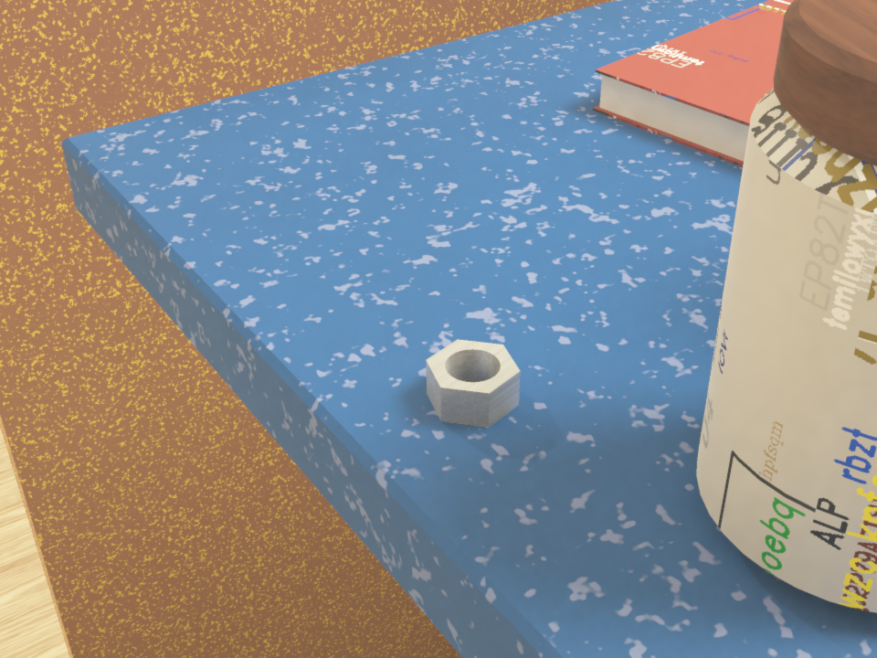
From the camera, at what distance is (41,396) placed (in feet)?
2.535

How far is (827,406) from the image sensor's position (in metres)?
0.184

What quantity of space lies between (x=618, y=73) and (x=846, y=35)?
0.227 meters

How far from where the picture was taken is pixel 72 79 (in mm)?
681

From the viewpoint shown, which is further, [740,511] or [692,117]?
[692,117]

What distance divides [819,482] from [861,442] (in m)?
0.012

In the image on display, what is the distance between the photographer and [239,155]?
375 mm

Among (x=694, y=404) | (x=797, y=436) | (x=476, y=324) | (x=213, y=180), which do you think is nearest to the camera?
(x=797, y=436)

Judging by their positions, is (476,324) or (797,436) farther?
(476,324)

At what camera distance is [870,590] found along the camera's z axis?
0.199 meters

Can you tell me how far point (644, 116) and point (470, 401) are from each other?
0.176 metres

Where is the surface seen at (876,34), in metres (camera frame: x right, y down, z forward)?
(0.066, -0.045, 0.169)

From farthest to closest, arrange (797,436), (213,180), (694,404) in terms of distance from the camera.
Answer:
(213,180) > (694,404) > (797,436)

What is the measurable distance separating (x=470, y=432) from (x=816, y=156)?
0.109 metres

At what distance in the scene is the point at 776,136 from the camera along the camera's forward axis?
181 mm

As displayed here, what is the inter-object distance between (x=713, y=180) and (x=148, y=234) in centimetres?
17.7

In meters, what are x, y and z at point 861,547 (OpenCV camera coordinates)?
(0.074, 0.038, 0.195)

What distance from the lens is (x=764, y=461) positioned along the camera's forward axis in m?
0.200

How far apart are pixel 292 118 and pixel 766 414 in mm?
249

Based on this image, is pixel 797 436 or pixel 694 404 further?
pixel 694 404

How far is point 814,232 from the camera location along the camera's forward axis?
0.173 metres

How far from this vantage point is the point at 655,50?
1.341ft

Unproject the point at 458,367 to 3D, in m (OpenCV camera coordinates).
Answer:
(0.005, 0.009, 0.266)
